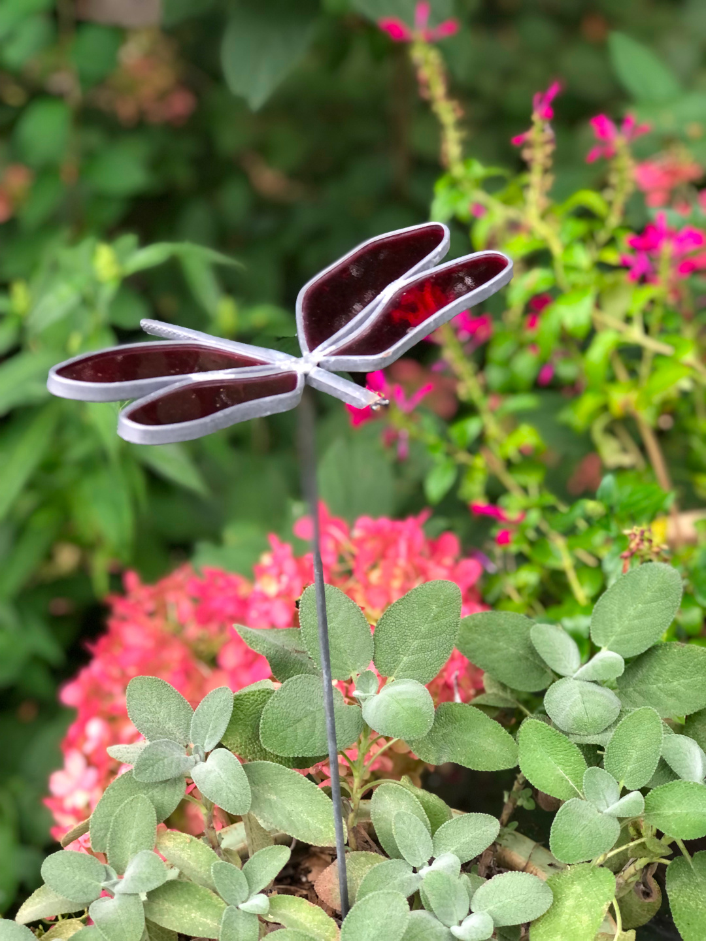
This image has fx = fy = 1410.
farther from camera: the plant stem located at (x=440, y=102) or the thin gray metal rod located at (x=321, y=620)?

plant stem

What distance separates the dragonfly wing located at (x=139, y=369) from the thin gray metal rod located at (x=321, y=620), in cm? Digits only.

11.1

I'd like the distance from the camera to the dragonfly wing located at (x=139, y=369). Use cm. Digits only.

49.3

